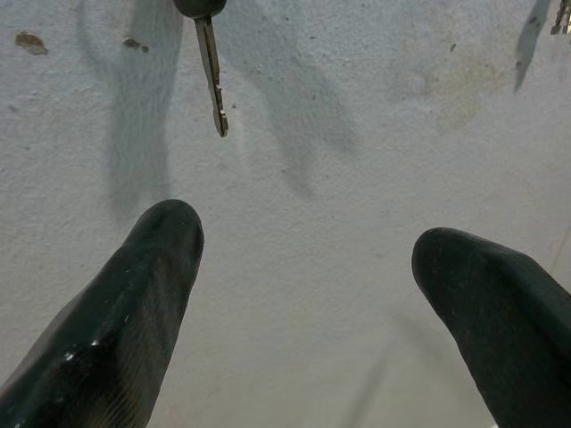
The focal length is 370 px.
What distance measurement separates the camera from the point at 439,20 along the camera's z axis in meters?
0.20

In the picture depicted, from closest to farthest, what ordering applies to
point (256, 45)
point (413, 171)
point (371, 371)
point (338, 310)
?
point (256, 45) < point (413, 171) < point (338, 310) < point (371, 371)

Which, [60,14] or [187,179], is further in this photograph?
[187,179]

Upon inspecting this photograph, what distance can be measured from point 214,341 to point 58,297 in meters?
0.10

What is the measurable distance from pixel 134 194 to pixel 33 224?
4.3 cm

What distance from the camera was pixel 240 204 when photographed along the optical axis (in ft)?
0.66

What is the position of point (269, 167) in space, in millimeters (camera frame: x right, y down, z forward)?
(-9, -24, 197)

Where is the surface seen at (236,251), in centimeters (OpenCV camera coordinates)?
(-3.0, 2.3, 21.6)

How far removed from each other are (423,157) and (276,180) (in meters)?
0.11

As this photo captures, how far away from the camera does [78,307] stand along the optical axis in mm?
61

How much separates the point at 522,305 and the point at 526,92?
25.2 centimetres

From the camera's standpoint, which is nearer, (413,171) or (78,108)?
(78,108)

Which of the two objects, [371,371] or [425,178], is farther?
[371,371]

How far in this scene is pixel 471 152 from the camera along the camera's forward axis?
264 millimetres

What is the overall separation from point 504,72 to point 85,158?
0.831 feet

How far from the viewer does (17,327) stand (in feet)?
0.59

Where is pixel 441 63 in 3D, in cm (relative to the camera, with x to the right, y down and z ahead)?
(9.1, -8.7, 21.2)

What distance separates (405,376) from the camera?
0.41 metres

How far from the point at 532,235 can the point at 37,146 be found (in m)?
0.42

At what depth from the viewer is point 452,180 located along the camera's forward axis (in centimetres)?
27.1

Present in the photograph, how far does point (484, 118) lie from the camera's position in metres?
0.25

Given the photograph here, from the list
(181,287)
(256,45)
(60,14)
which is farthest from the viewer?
(256,45)

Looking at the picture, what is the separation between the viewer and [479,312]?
0.250 ft
